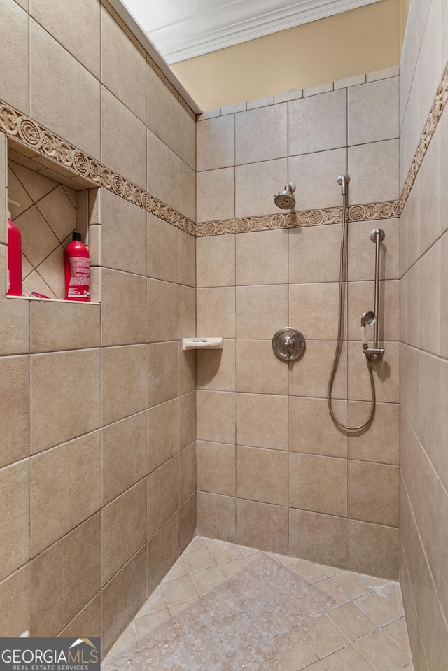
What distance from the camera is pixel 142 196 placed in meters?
1.50

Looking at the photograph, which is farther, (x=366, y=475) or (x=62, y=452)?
(x=366, y=475)

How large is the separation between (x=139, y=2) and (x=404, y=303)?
2.04 m

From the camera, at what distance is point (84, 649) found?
3.84 ft

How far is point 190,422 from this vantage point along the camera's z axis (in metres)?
1.95

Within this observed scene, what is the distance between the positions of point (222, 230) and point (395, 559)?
6.03ft

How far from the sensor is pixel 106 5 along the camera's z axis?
4.15 feet

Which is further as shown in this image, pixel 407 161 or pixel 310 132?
pixel 310 132

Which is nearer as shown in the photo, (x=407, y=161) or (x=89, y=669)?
(x=89, y=669)

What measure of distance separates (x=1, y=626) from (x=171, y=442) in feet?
2.98

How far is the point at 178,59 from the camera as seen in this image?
2107 mm

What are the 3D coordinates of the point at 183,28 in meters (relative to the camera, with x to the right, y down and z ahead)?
(-0.23, -1.73, 2.00)

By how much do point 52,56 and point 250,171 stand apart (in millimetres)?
1044

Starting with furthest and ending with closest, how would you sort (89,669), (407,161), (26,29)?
1. (407,161)
2. (89,669)
3. (26,29)

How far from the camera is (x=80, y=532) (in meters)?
1.18

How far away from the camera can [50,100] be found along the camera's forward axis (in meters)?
1.05

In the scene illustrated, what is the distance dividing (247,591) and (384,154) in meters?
2.09

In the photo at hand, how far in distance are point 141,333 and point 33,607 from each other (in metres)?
0.94

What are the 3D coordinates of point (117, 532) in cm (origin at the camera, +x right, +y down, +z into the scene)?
(-40, 75, 135)

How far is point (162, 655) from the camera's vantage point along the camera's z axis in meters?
1.27

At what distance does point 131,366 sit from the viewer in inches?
56.4

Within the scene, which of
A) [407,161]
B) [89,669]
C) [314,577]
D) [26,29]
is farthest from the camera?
[314,577]

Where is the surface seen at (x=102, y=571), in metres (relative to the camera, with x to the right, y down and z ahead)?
(-0.44, 0.85, 1.28)
